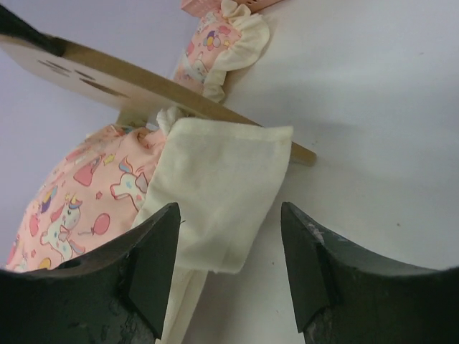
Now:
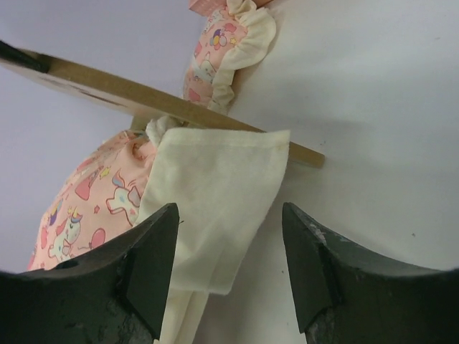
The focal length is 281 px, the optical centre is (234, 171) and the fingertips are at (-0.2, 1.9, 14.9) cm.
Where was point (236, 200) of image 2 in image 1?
[243, 188]
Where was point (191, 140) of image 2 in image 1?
[200, 130]
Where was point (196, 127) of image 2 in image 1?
[205, 118]
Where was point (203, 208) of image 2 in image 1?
[209, 196]
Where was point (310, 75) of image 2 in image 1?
[302, 80]
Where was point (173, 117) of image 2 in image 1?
[182, 108]
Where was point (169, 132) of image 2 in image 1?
[180, 122]
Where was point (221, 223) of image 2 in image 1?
[227, 211]
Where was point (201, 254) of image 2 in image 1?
[209, 239]
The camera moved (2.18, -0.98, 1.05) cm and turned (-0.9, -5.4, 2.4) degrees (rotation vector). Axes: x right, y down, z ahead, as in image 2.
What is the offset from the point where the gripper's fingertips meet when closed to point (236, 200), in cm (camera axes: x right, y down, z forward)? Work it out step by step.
In image 1: (243, 188)
Lens distortion: small
Without the rotation = (243, 188) rotated by (0.9, 5.4, -2.4) degrees = (270, 183)
Disparity in x = 270 - 236 = 34 px
Pixels from centre = 270 - 234 = 36 px
Depth = (focal length · move right - pixels from centre · move ahead) / disparity = (281 · 2.18 - 36 · 1.05) / 34 = (612.58 - 37.8) / 34 = 574.78 / 34 = 16.9 cm
Right of the camera = (x - centre x) · depth / focal length = (236 - 234) · 16.9 / 281 = 0.1 cm
Down from the camera = (y - centre y) · depth / focal length = (200 - 171) · 16.9 / 281 = 1.7 cm
From the fingertips = (right, down, depth) - fingertips = (0.1, 1.7, 16.9) - (-0.2, 1.9, 14.9) = (0.3, -0.2, 2.0) cm
Between the fingers? maybe
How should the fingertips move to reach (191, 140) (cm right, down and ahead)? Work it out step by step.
In image 1: (200, 130)
Lens distortion: small
Without the rotation = (200, 130) rotated by (0.9, 5.4, -2.4) degrees = (225, 127)
Disparity in x = 225 - 191 = 34 px
Pixels from centre = 225 - 234 = -9 px
Depth = (focal length · move right - pixels from centre · move ahead) / disparity = (281 · 2.18 - (-9) · 1.05) / 34 = (612.58 - (-9.45)) / 34 = 622.03 / 34 = 18.3 cm
Right of the camera = (x - centre x) · depth / focal length = (191 - 234) · 18.3 / 281 = -2.8 cm
Down from the camera = (y - centre y) · depth / focal length = (140 - 171) · 18.3 / 281 = -2.0 cm
From the fingertips = (right, down, depth) - fingertips = (-2.8, -2.0, 18.3) - (-0.2, 1.9, 14.9) = (-2.6, -3.9, 3.4) cm
Between the fingers? no
